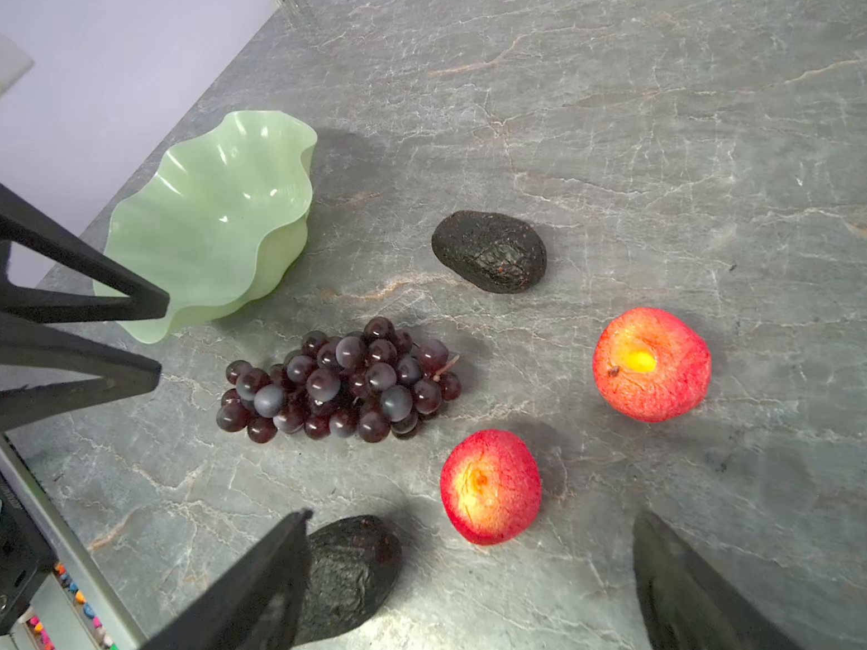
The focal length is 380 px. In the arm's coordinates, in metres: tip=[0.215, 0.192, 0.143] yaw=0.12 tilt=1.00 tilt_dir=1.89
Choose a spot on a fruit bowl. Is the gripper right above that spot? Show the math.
Fruit bowl: at (208, 232)
Spot straight below the gripper: (537, 535)
Offset right in the picture ≈ -0.319 m
Offset up in the picture ≈ 0.269 m
Picture right, in the arm's axes = (cos(yaw), sin(yaw)) = (cos(0.12), sin(0.12)) = (0.993, 0.120)
Picture up, in the arm's axes = (-sin(yaw), cos(yaw)) = (-0.120, 0.993)
Move = offset right × picture right + offset up × picture up = -0.319 × (0.993, 0.120) + 0.269 × (-0.120, 0.993) = (-0.349, 0.229) m
New position = tip + move = (0.215, 0.192) + (-0.349, 0.229) = (-0.134, 0.421) m
Length of the move = √((-0.349)² + 0.229²) = 0.417 m
Lined up (within 0.02 m)? 0.417 ≥ 0.02, so no
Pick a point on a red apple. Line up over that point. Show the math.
Red apple: at (651, 355)
Spot straight below the gripper: (537, 535)
Offset right in the picture ≈ 0.069 m
Offset up in the picture ≈ 0.071 m
Picture right, in the arm's axes = (cos(yaw), sin(yaw)) = (cos(0.12), sin(0.12)) = (0.993, 0.120)
Picture up, in the arm's axes = (-sin(yaw), cos(yaw)) = (-0.120, 0.993)
Move = offset right × picture right + offset up × picture up = 0.069 × (0.993, 0.120) + 0.071 × (-0.120, 0.993) = (0.060, 0.079) m
New position = tip + move = (0.215, 0.192) + (0.060, 0.079) = (0.275, 0.271) m
Length of the move = √(0.060² + 0.079²) = 0.099 m
Lined up before moving (within 0.02 m)? 0.099 ≥ 0.02, so no
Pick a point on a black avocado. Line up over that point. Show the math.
Black avocado: at (487, 246)
Spot straight below the gripper: (537, 535)
Offset right in the picture ≈ -0.009 m
Offset up in the picture ≈ 0.151 m
Picture right, in the arm's axes = (cos(yaw), sin(yaw)) = (cos(0.12), sin(0.12)) = (0.993, 0.120)
Picture up, in the arm's axes = (-sin(yaw), cos(yaw)) = (-0.120, 0.993)
Move = offset right × picture right + offset up × picture up = -0.009 × (0.993, 0.120) + 0.151 × (-0.120, 0.993) = (-0.027, 0.149) m
New position = tip + move = (0.215, 0.192) + (-0.027, 0.149) = (0.188, 0.341) m
Length of the move = √((-0.027)² + 0.149²) = 0.151 m
Lined up before moving (within 0.02 m)? 0.151 ≥ 0.02, so no
